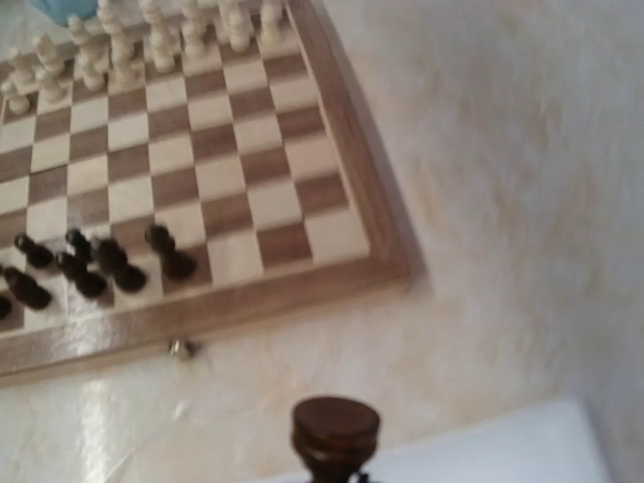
At what distance from the camera does the spot at pixel (486, 453) appear in centimetres? 27.1cm.
At what distance from the camera does the spot at pixel (273, 325) appear in centimetres? 30.5cm.
At what distance from the camera does the spot at pixel (495, 118) appear in centimetres? 38.2cm.
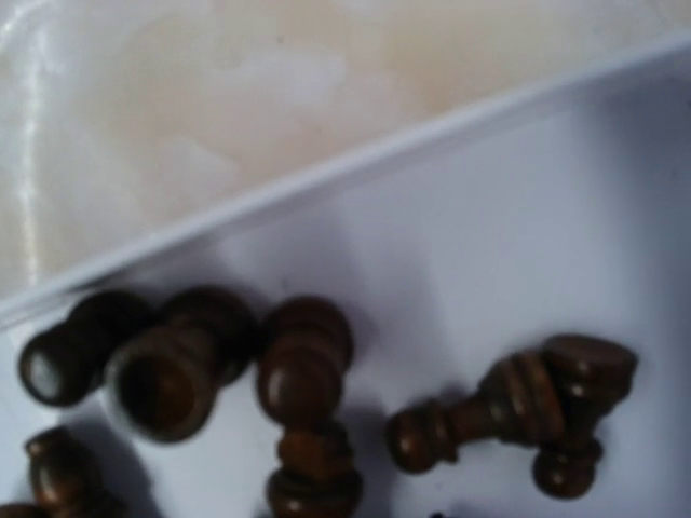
At what distance from the camera does the spot at pixel (436, 346) appear in centimetres? 9.1cm.
At what distance from the camera does the spot at pixel (456, 130) appear in centimetres? 9.0cm.
At what distance from the camera does the spot at pixel (337, 75) appear in centimetres? 8.9cm.
